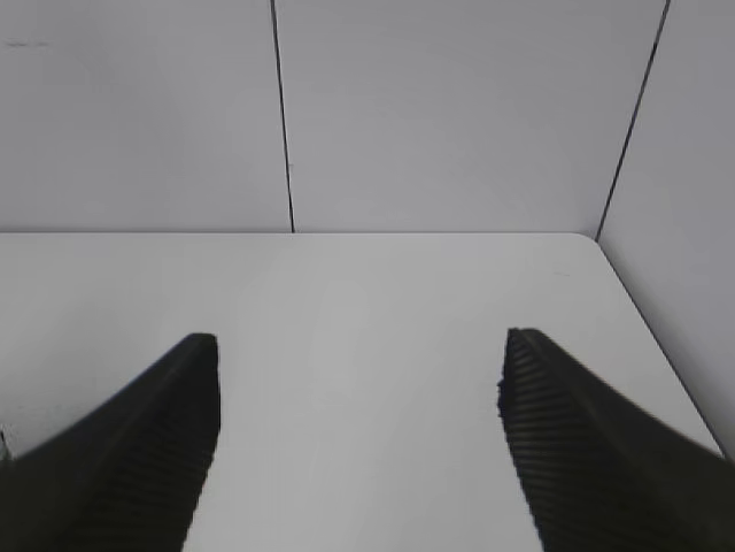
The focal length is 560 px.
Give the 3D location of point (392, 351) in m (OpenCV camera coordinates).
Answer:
(0.022, 0.096, 0.560)

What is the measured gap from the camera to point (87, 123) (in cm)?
65.4

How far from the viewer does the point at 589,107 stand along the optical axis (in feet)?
2.110

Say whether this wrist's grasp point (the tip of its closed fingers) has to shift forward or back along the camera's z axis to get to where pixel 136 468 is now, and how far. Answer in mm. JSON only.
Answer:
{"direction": "back", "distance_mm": 41}

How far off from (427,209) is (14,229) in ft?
1.768

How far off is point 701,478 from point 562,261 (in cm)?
64.6

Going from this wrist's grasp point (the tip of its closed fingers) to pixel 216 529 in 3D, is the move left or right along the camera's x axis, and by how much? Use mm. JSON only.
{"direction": "left", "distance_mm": 111}

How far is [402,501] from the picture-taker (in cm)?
43.2

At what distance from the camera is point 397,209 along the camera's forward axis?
28.41 inches

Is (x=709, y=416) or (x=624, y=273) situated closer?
(x=709, y=416)

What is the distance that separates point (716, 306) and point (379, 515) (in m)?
0.349

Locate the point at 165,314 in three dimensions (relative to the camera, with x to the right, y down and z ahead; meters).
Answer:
(-0.218, 0.063, 0.602)

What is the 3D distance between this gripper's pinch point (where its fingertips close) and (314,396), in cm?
40.9

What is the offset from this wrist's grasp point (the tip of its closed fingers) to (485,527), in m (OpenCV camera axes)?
(0.085, 0.174, 0.295)

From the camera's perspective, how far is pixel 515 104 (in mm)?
640

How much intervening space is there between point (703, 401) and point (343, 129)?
0.461 meters

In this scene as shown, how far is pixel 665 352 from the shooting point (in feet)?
1.947

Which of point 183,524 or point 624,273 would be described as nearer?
point 183,524

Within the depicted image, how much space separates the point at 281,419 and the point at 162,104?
0.380 metres

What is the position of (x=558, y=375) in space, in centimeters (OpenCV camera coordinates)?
(3.2, 2.0, 9.6)

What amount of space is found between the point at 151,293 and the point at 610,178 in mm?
561

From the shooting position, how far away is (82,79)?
2.047 feet

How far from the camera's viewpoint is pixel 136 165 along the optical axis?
685 mm

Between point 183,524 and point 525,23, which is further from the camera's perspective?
point 525,23

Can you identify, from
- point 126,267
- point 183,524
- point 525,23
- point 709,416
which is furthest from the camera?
point 126,267

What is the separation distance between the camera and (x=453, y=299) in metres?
0.625

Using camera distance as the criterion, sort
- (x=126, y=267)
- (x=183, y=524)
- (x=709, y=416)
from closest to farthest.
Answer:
(x=183, y=524) < (x=709, y=416) < (x=126, y=267)
